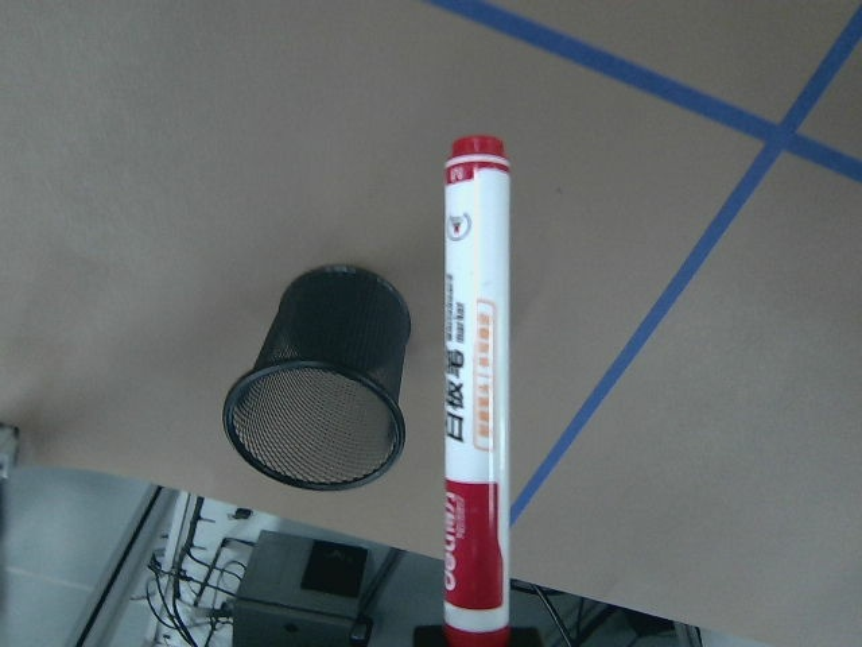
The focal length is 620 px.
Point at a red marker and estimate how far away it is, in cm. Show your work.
Position in the image: (477, 167)
Edge pixels: (446, 391), (508, 391)
Apparent size = 508 - 446 = 62 px
Actual size: about 1.3 cm
Depth = focal length * actual size / apparent size = 620 * 1.3 / 62 = 13.0 cm
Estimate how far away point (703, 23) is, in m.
0.29
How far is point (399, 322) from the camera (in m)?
0.37
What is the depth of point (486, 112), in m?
0.32
